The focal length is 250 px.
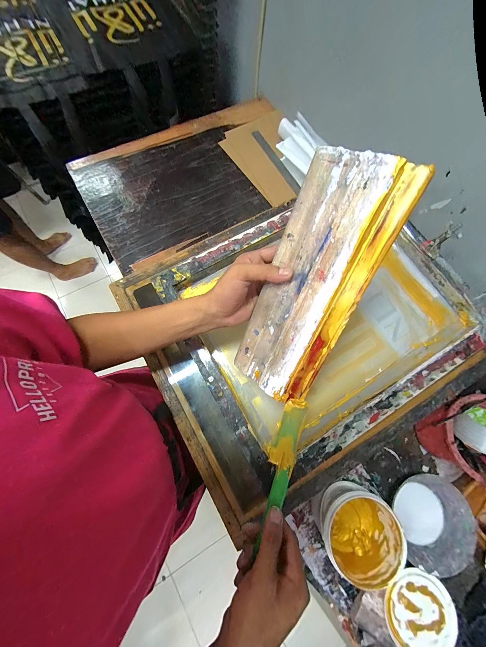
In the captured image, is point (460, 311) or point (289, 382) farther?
point (460, 311)

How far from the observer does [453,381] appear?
0.45m

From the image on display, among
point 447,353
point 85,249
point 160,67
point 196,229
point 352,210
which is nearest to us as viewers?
point 352,210

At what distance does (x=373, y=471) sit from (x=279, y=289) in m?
0.49

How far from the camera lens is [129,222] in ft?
2.32

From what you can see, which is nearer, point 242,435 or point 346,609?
point 242,435

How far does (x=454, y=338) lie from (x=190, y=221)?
690 millimetres

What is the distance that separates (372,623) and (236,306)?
2.073ft

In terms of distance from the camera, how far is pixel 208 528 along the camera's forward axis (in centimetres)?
115.1

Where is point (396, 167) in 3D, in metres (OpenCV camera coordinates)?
(0.139, -0.141, 0.223)

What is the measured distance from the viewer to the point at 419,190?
0.719ft

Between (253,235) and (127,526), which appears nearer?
(127,526)

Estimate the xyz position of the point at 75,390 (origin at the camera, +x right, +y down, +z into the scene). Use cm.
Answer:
(-16.1, 6.4, 23.5)

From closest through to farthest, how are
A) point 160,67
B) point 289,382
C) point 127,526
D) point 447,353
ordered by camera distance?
point 127,526 → point 289,382 → point 447,353 → point 160,67

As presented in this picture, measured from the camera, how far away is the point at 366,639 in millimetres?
448

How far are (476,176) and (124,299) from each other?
0.75 m

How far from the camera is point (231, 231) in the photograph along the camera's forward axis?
0.53 m

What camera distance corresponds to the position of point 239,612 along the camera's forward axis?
0.24 metres

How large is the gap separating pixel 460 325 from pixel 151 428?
1.866 feet

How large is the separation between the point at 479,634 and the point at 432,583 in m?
0.10

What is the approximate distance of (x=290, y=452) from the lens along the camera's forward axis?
1.060ft

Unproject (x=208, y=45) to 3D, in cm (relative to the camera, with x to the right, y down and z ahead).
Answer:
(-11.3, -91.1, 80.3)

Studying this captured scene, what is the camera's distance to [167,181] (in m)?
0.76
